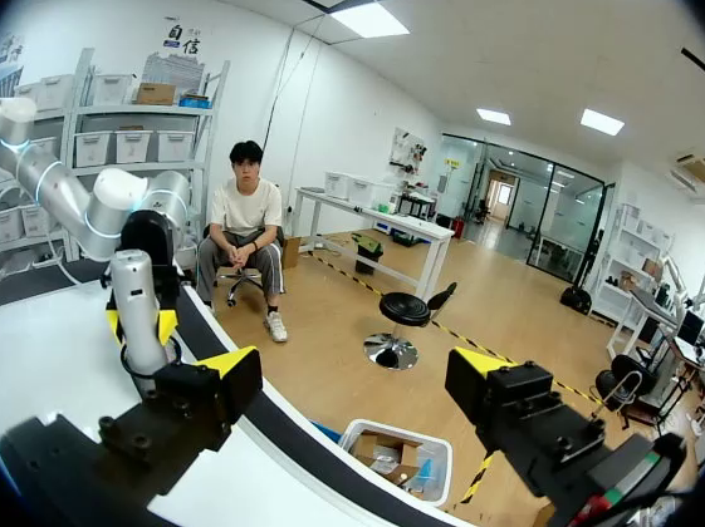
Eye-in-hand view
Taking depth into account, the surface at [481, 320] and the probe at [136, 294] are 2.67 metres apart.
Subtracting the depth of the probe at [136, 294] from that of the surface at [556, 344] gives 1.84 metres.
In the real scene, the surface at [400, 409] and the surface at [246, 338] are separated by 1.05 metres, point to point.
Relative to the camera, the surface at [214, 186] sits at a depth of 2.39 metres.
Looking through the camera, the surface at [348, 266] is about 3.04 metres away.
